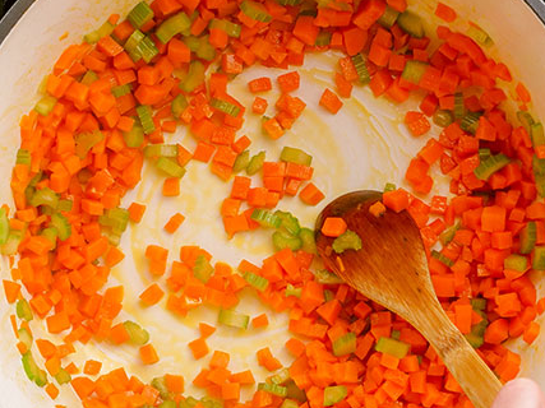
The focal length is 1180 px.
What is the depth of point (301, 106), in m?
0.570
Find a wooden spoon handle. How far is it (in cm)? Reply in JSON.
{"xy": [461, 360], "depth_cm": 50.1}
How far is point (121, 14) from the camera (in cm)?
55.2
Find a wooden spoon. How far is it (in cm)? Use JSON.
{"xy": [403, 284], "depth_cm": 53.3}
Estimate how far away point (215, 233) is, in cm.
57.2
